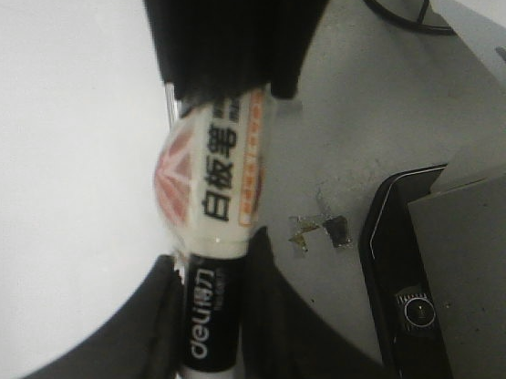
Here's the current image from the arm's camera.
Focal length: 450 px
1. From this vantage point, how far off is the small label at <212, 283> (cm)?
10.6 cm.
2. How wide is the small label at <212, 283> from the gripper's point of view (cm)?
1.3 cm.
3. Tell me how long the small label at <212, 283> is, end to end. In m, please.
0.028 m.
